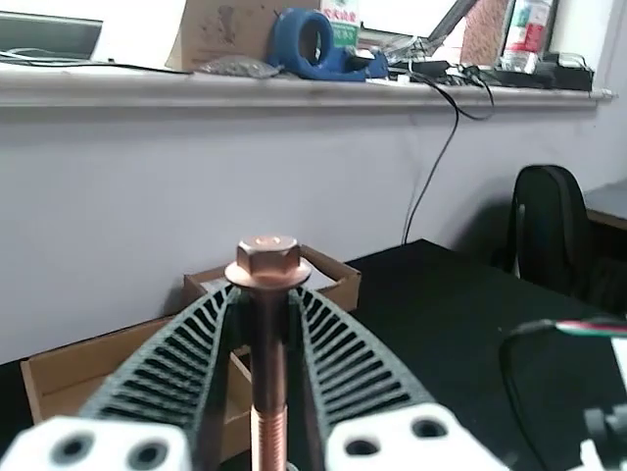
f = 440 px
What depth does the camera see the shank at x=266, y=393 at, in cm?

13.7 centimetres

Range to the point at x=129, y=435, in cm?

7.3 centimetres

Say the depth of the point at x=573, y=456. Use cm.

44.1 centimetres

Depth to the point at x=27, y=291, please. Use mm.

464 millimetres

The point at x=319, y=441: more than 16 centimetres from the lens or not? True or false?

false

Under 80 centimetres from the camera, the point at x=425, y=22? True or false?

false

